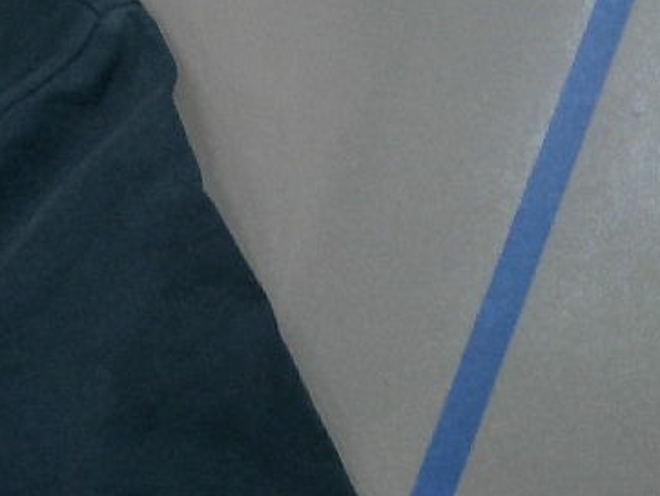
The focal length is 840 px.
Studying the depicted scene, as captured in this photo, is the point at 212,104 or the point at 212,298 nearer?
the point at 212,298

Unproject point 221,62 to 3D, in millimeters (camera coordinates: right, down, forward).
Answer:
(-32, -54, 248)

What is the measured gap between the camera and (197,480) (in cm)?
20.9

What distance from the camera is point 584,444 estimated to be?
0.208 meters

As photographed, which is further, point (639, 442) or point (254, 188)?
point (254, 188)

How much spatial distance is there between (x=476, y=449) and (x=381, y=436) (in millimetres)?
24

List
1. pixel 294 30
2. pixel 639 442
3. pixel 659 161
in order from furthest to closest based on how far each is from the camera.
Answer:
pixel 294 30
pixel 659 161
pixel 639 442

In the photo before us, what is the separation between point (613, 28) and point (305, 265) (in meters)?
0.112

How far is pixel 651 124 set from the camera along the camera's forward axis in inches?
9.15

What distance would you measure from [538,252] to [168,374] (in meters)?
0.102

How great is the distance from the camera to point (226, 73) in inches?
9.71

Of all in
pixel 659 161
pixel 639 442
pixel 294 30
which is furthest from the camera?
pixel 294 30

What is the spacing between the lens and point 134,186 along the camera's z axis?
0.231 meters

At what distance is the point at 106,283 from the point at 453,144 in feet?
0.334

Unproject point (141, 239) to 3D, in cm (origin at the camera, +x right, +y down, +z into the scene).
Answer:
(-5.1, -0.2, 22.8)

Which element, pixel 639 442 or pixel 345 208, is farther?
pixel 345 208

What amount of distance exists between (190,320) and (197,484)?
42mm

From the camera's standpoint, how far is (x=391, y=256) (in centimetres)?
22.6

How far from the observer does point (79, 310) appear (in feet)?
0.733

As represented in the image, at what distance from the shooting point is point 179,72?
248mm

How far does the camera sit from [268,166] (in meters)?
0.237

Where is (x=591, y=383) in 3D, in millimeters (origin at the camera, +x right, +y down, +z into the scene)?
(66, 34, 212)
